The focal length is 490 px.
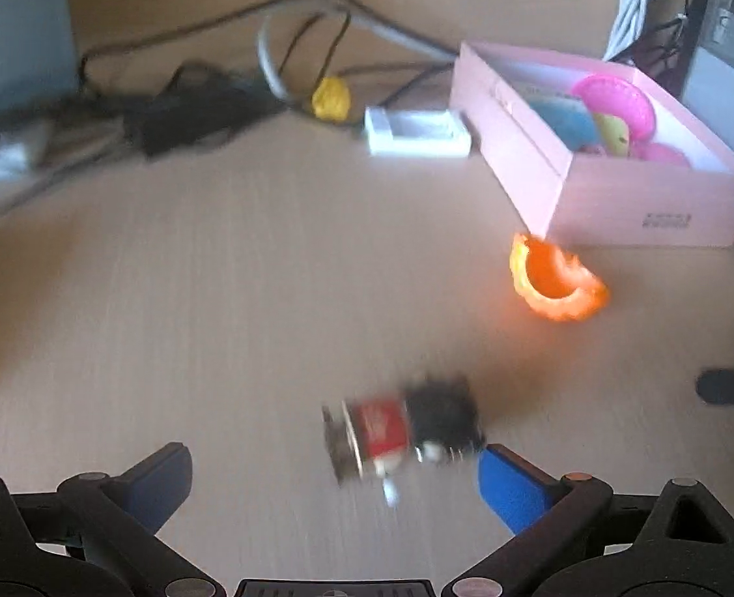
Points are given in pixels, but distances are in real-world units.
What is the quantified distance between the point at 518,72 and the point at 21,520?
468 millimetres

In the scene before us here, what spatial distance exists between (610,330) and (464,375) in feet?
0.33

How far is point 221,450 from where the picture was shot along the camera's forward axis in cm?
19.9

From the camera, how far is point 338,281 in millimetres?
272

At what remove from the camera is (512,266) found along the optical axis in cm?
27.0

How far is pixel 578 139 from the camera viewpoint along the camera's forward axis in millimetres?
330

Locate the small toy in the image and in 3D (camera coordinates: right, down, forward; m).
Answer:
(400,432), at (0.013, 0.051, 0.183)

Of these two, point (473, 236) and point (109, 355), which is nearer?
point (109, 355)

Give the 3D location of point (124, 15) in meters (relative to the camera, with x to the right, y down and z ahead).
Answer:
(-0.207, -0.255, 0.342)

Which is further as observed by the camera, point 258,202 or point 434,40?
point 434,40

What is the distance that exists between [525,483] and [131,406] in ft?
0.60

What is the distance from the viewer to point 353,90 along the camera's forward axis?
0.44 m

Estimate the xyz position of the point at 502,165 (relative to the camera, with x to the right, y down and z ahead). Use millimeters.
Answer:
(99, -98, 344)

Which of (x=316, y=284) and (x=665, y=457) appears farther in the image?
(x=316, y=284)

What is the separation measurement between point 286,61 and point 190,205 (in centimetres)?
19.2

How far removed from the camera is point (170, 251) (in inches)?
11.14

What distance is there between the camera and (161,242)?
290mm

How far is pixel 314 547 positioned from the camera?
0.570 feet
